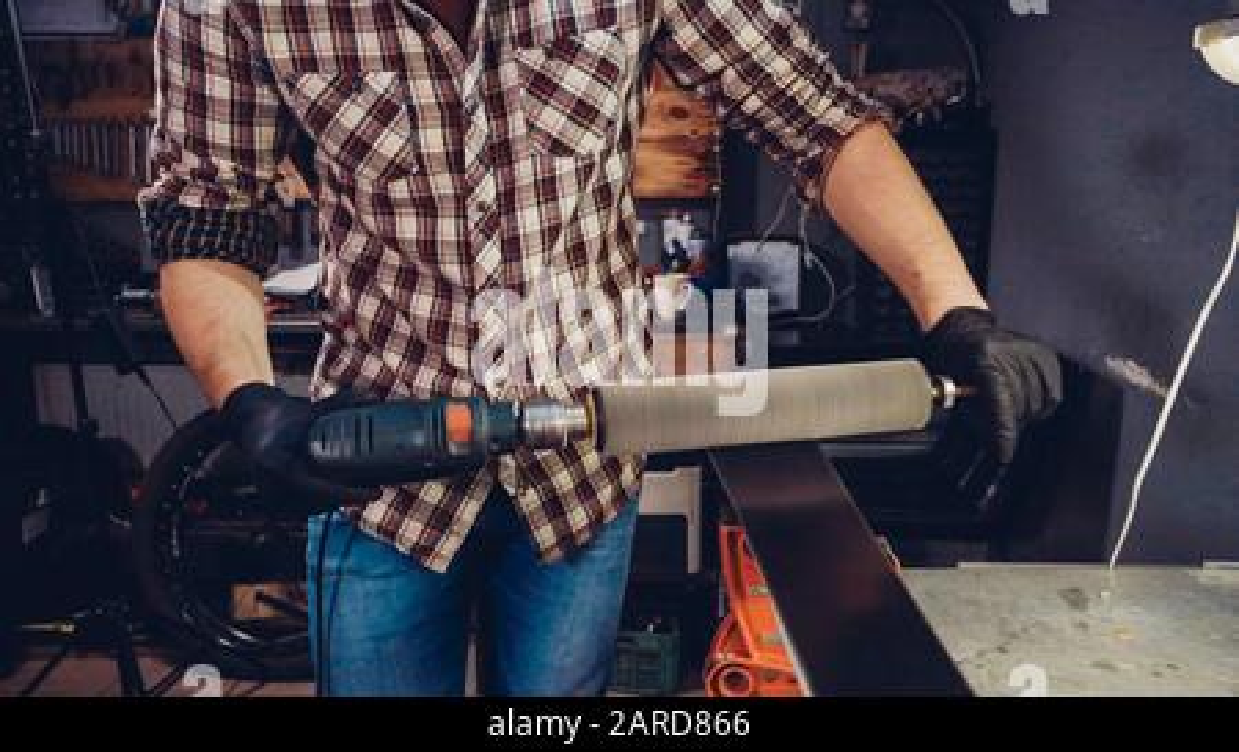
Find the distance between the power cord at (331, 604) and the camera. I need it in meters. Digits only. 1.84
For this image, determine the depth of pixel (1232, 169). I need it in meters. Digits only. 2.42
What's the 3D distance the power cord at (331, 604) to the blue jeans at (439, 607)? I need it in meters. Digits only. 0.13
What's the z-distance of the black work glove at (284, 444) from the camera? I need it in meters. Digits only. 1.56
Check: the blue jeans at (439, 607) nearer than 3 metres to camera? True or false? true
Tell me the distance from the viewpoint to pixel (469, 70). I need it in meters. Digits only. 1.70
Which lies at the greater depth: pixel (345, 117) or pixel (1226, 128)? pixel (1226, 128)
